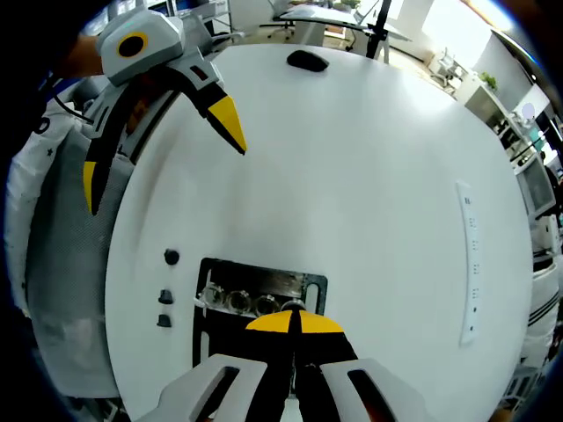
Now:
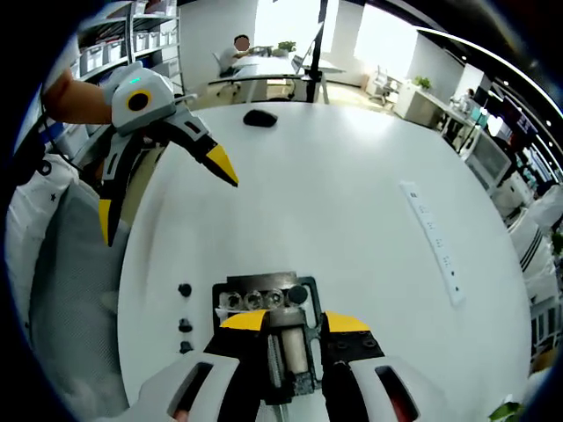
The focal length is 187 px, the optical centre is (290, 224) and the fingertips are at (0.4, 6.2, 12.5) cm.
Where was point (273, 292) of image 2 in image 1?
[266, 296]
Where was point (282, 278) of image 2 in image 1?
[283, 280]
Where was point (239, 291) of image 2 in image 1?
[225, 286]
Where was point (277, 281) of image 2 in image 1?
[274, 283]
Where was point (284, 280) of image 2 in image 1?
[284, 284]
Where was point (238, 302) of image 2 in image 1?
[221, 299]
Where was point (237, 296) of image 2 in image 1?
[220, 291]
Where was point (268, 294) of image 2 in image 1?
[260, 298]
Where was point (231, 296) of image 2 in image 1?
[215, 289]
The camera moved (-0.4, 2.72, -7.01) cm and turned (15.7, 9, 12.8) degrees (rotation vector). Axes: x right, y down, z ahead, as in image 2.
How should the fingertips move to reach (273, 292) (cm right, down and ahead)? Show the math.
In image 1: (266, 296)
Lens distortion: small
Corrected for the turn = (266, 296) rotated by (-15.7, -9, -12.8) degrees = (255, 375)
Disparity in y = 375 - 292 = 83 px
Pixels from centre = 375 - 224 = 151 px
Depth = (focal length × move down - pixels from centre × move ahead) / disparity = (187 × 2.72 - 151 × (-7.01)) / 83 = (508.64 - (-1058.51)) / 83 = 1567.15 / 83 = 18.9 cm
Right of the camera ≈ -1.8 cm
Down from the camera ≈ 7.2 cm
From the fingertips = (right, down, depth) - fingertips = (-1.8, 7.2, 18.9) - (0.4, 6.2, 12.5) = (-2.2, 1.0, 6.4) cm
Between the fingers? no
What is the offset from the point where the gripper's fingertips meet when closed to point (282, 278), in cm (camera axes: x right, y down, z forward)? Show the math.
In image 1: (283, 280)
Lens distortion: small
Corrected for the turn = (283, 280) rotated by (-15.7, -9, -12.8) degrees = (271, 347)
Disparity in y = 347 - 278 = 69 px
Pixels from centre = 347 - 224 = 123 px
Depth = (focal length × move down - pixels from centre × move ahead) / disparity = (187 × 2.72 - 123 × (-7.01)) / 69 = (508.64 - (-862.23)) / 69 = 1370.87 / 69 = 19.9 cm
Right of the camera ≈ -0.8 cm
Down from the camera ≈ 5.9 cm
From the fingertips = (right, down, depth) - fingertips = (-0.8, 5.9, 19.9) - (0.4, 6.2, 12.5) = (-1.2, -0.3, 7.4) cm
Between the fingers? no
